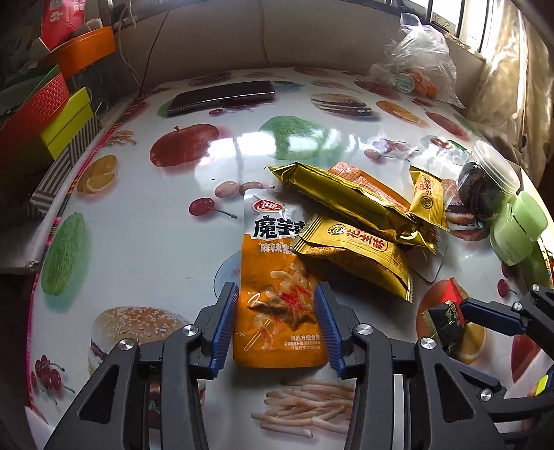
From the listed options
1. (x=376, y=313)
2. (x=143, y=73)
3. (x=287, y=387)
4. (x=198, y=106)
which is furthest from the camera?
(x=143, y=73)

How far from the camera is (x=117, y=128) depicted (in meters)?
0.27

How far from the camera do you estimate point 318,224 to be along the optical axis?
14.4cm

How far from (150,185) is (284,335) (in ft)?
0.56

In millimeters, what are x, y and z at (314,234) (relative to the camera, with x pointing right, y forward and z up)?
(24, 137, -6)

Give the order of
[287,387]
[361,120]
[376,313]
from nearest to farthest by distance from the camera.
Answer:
[287,387]
[376,313]
[361,120]

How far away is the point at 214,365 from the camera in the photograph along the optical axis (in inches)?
2.49

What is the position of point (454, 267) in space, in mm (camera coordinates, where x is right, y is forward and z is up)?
(144, 132, -33)

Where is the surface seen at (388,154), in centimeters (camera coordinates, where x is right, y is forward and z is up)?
(12.1, 21.0, 7.8)

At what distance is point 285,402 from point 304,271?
78mm

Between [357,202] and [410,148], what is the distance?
15.9cm

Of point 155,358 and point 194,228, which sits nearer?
point 155,358

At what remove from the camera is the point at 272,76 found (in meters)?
0.36

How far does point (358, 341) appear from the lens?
71 millimetres

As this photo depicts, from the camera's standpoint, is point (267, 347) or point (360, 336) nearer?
point (360, 336)

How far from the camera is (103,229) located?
0.15 m

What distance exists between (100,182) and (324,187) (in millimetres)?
237

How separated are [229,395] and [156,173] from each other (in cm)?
19.8

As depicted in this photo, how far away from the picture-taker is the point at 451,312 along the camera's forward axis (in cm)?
9.1

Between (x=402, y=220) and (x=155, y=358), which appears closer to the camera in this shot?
(x=155, y=358)

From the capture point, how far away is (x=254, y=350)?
3.98 inches

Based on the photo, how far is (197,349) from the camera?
0.07 metres

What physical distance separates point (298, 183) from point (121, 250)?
0.480 ft
